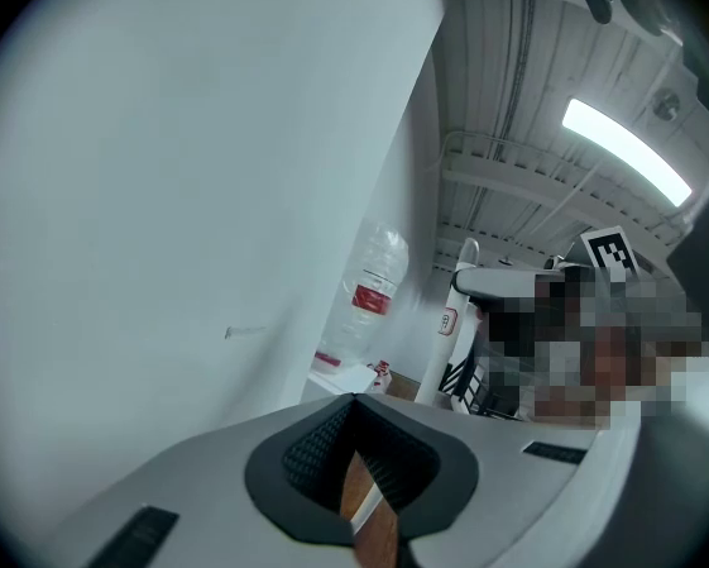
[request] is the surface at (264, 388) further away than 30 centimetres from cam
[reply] no
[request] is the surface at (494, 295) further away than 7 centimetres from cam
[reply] yes
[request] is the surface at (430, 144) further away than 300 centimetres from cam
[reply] no
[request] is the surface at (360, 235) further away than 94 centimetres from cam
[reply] no
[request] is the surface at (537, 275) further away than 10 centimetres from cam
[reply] yes
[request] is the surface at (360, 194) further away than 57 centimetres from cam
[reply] no
